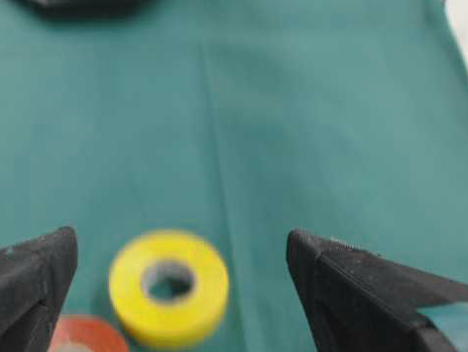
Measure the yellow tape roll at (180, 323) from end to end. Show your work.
Physical span ≈ 8.0 cm
Endpoints: (168, 230), (168, 349)
Span in pixels = 349 - 230 = 119 px
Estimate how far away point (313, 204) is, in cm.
45.7
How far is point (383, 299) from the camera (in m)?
0.11
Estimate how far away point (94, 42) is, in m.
0.57
